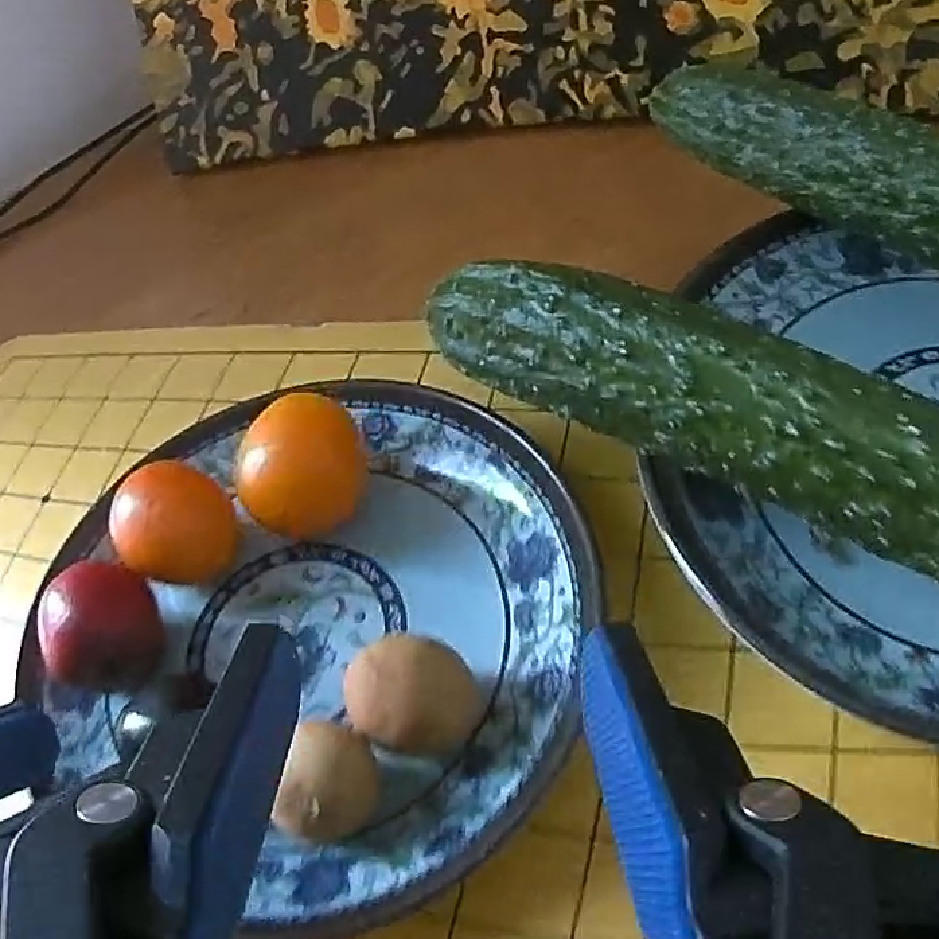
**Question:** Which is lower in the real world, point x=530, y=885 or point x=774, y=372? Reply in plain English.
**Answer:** Of point x=530, y=885 and point x=774, y=372, point x=530, y=885 is lower.

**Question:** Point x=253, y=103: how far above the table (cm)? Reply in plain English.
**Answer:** Relative to the table, the height of point x=253, y=103 is 3.1cm.

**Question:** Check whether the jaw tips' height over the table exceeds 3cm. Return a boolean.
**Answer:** True

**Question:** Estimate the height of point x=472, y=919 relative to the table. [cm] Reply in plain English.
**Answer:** Point x=472, y=919 is 0.0cm above the table.

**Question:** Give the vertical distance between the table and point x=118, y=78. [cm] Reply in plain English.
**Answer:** Relative to the table, the height of point x=118, y=78 is 4.1cm.

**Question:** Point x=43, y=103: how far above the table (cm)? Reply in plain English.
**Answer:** Measured up from the table, point x=43, y=103 is at 4.7cm.

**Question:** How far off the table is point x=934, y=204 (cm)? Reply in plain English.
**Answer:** Relative to the table, the height of point x=934, y=204 is 5.0cm.

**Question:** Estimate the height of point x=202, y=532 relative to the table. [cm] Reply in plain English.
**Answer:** Measured up from the table, point x=202, y=532 is at 2.6cm.

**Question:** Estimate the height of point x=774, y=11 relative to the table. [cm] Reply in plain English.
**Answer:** Measured up from the table, point x=774, y=11 is at 4.6cm.

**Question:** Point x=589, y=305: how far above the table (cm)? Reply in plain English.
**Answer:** Measured up from the table, point x=589, y=305 is at 5.7cm.

